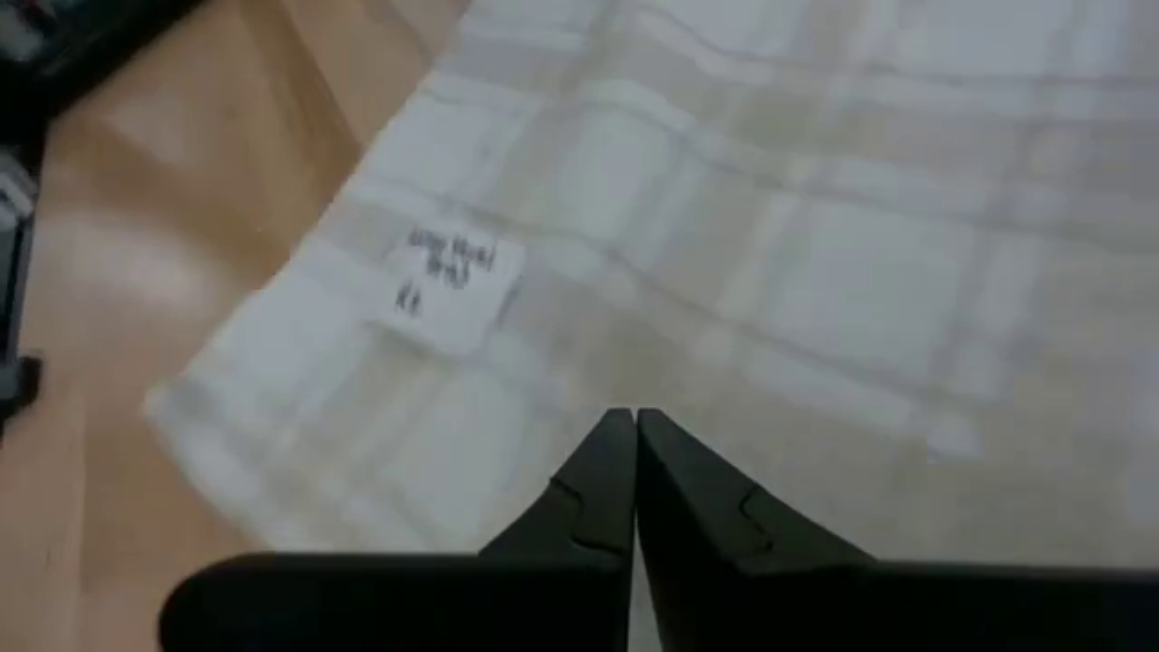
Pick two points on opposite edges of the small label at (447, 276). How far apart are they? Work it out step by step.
Physical span ≈ 3.9 cm
Endpoints: (417, 338), (472, 228)
Apparent span = sqrt((472 - 417)^2 + (338 - 228)^2) = 123 px
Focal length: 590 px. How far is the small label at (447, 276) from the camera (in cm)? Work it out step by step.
Depth = focal length * physical span / apparent span = 590 * 3.9 / 123 = 18.7 cm
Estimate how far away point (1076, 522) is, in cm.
9.5
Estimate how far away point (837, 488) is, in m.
0.11
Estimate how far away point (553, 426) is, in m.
0.14
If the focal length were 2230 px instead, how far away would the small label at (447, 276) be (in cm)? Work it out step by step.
Depth = focal length * physical span / apparent span = 2230 * 3.9 / 123 = 70.7 cm
